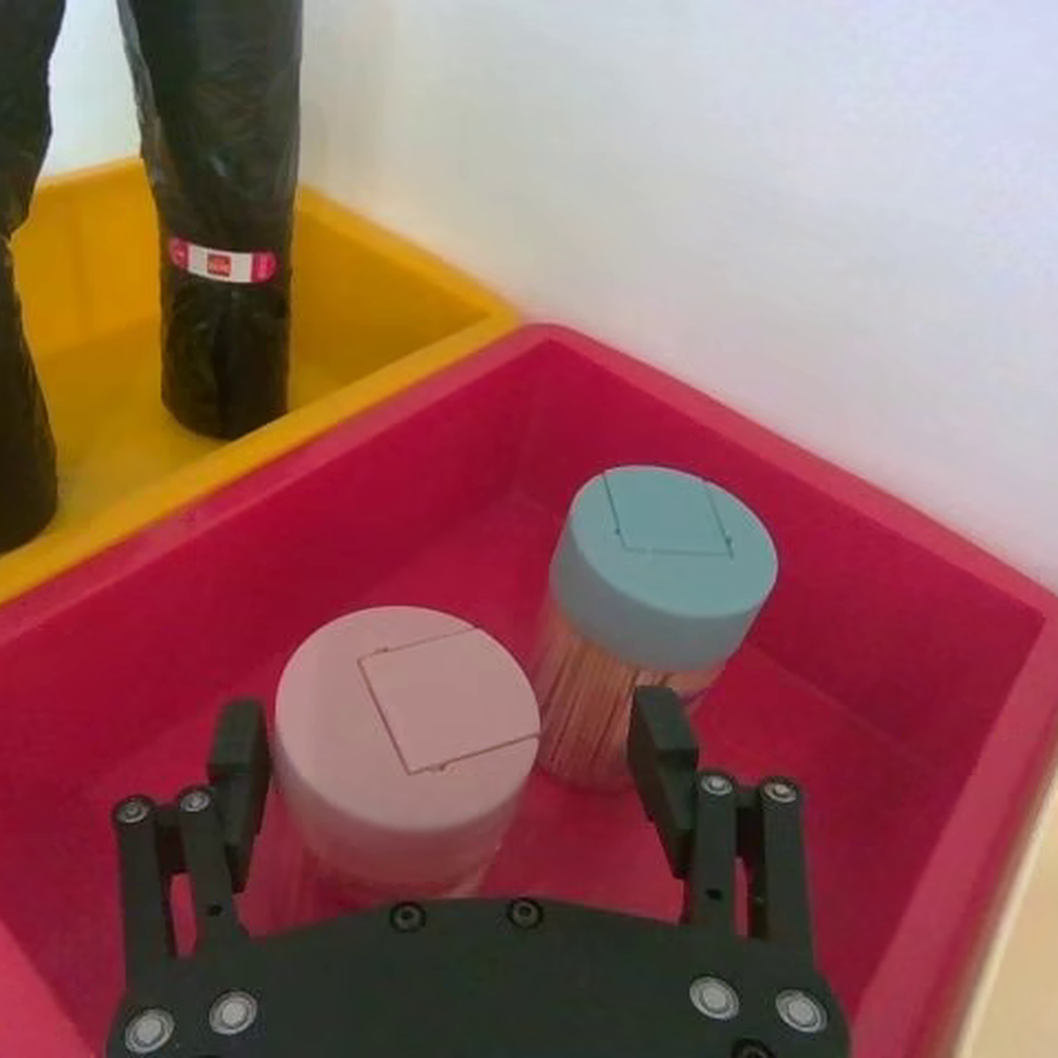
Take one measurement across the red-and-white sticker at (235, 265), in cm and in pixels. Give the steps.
Real size ≈ 3.4 cm
Edge pixels: (170, 256), (277, 272)
Apparent size = √((277 − 170)² + (272 − 256)²) = 108 px
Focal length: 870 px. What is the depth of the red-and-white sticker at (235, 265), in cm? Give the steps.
Distance = focal length × real size / apparent size = 870 × 3.4 / 108 = 27.4 cm
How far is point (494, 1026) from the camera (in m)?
0.094
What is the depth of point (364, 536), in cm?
26.1
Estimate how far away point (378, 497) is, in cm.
25.4
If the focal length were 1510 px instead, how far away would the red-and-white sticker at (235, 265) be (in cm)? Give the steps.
Distance = focal length × real size / apparent size = 1510 × 3.4 / 108 = 47.5 cm
